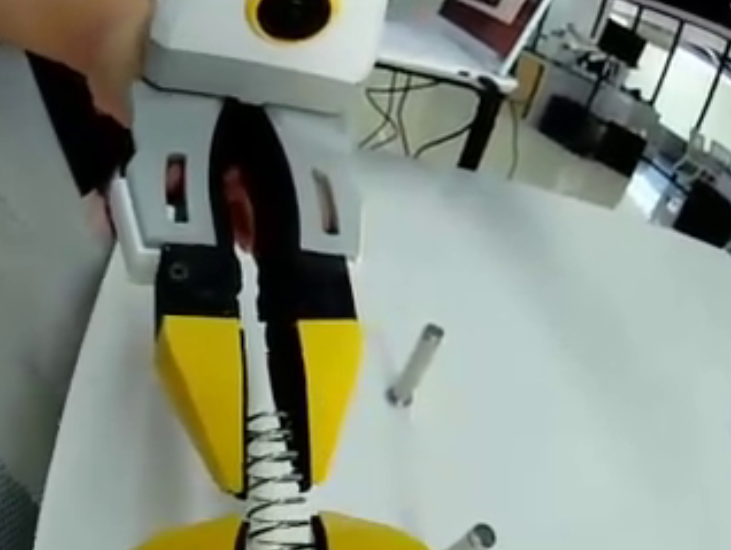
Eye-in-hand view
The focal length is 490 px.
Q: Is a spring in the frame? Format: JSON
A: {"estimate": true}
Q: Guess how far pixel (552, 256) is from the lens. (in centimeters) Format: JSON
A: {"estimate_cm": 53.8}
